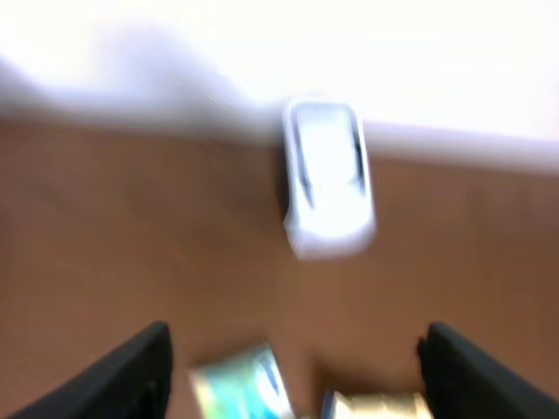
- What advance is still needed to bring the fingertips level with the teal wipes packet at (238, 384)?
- 0.150 metres
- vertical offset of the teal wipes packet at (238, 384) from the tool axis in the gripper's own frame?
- 0.201 metres down
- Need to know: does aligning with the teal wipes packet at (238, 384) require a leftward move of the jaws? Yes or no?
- yes
